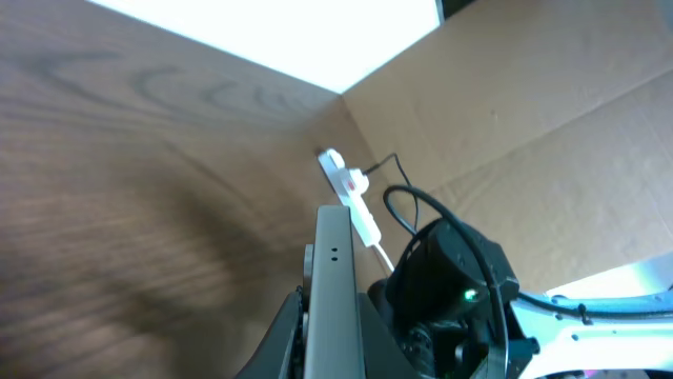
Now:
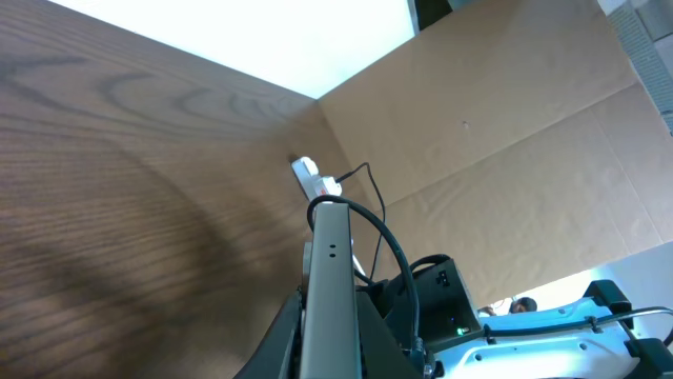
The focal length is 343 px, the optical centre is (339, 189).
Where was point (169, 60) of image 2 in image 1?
[197, 55]
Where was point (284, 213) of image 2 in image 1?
[314, 205]
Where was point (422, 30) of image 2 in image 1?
[446, 18]
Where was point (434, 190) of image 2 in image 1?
[462, 182]
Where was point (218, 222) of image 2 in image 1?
[249, 214]
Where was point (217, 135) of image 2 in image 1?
[245, 128]
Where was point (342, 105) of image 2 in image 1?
[365, 99]
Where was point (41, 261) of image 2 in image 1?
[84, 248]
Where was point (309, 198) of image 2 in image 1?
[336, 191]
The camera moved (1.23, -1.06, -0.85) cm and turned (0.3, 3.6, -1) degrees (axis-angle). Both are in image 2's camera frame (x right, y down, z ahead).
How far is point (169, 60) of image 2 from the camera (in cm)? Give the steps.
Match in image 1: (197, 55)
Lens distortion: small
Without the rotation = (197, 55) rotated by (-0.3, -3.6, 1) degrees = (174, 51)
Parallax in y = 51 − 60 = -9 px, too small to triangulate
Depth ≈ 48.7 cm
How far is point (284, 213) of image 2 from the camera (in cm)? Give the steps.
Match in image 1: (314, 205)
Lens distortion: small
Without the rotation = (314, 205) rotated by (-0.3, -3.6, 1) degrees = (292, 206)
Parallax in x = 292 − 284 = 8 px, too small to triangulate
Depth ≈ 57.6 cm
